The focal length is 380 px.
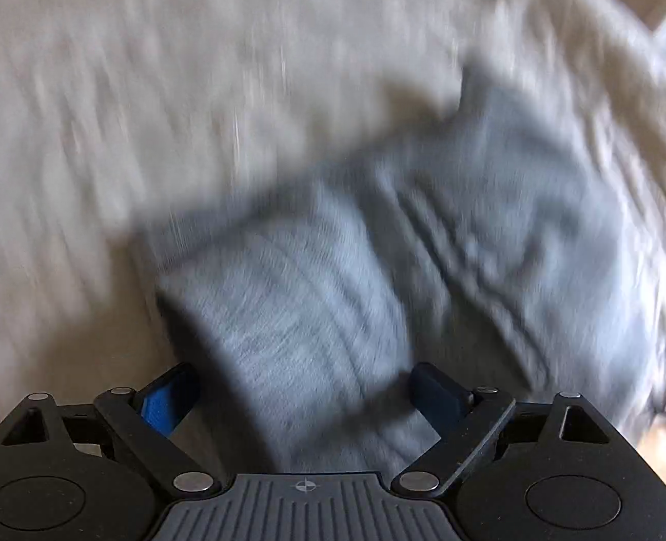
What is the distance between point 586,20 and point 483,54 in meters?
0.302

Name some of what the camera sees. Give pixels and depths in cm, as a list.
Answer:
- bed [52, 144]: 18.6 cm

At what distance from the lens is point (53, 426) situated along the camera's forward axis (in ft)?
0.219

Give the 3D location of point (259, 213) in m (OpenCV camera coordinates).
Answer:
(-0.036, -0.028, 0.185)

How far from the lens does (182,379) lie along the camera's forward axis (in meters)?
0.119

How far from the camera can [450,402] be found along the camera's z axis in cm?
10.5

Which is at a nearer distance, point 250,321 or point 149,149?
point 250,321

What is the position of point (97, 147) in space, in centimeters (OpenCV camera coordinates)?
(-14.1, -7.7, 19.3)

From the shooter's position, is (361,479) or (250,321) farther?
(250,321)

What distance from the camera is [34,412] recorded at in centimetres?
7.2

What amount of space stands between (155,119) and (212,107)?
0.037 meters

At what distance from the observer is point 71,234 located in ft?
0.550

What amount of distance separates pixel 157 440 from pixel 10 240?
174 millimetres

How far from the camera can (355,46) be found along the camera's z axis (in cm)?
28.4

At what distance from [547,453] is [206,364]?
0.110 metres

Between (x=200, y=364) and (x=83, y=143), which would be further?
(x=83, y=143)

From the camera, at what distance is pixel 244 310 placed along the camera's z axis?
5.25 inches

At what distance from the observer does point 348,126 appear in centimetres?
24.1
